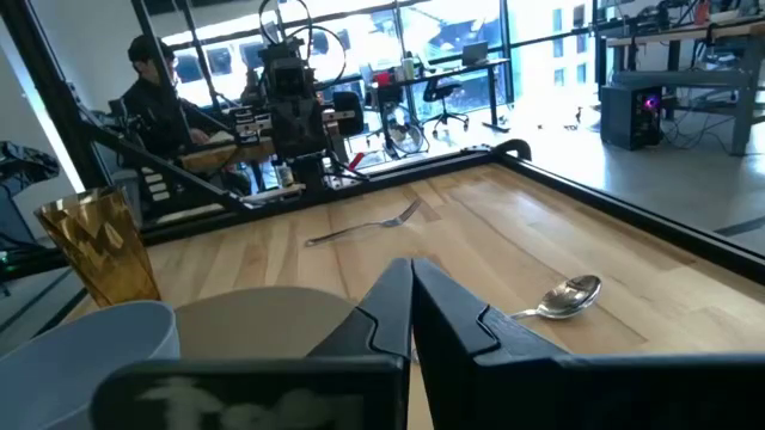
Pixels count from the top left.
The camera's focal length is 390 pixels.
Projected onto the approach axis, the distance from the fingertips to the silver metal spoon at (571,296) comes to 20cm.
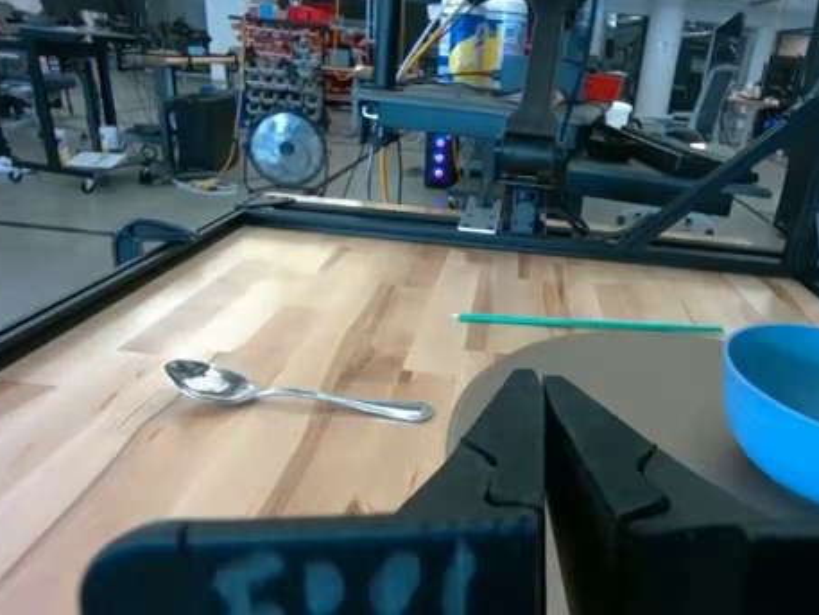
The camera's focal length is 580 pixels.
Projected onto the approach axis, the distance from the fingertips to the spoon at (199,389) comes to 21cm.
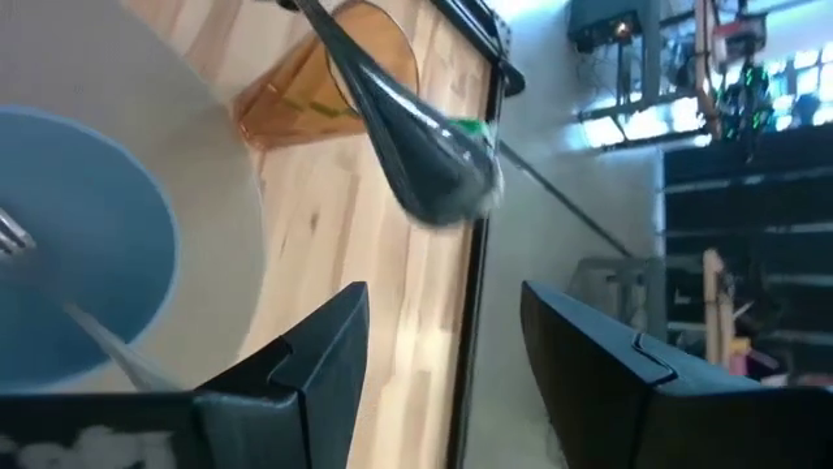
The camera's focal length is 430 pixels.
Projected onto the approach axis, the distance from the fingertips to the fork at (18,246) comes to 14cm.
